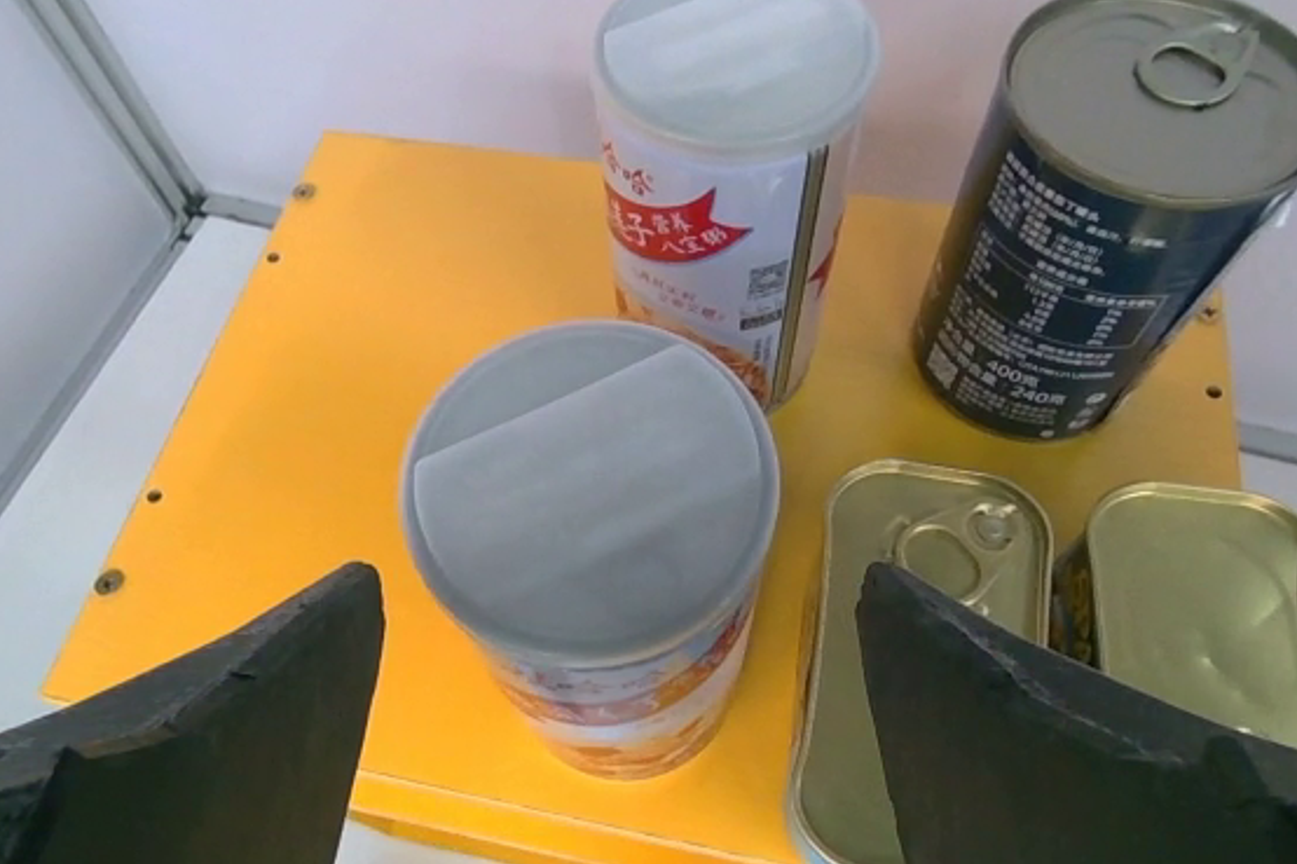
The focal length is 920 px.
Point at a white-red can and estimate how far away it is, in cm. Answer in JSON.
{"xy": [733, 64], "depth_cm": 20.5}
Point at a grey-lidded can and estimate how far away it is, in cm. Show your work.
Position in the image: (1162, 113)
Endpoints: (985, 118), (1208, 285)
Size in the image = √((1208 − 985)² + (285 − 118)²) = 279 px
Actual size ≈ 6.8 cm
Distance = focal length × actual size / size in the image = 920 × 6.8 / 279 = 22.4 cm
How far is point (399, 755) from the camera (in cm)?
25.7
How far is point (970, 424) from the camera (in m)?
0.30
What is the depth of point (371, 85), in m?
0.68
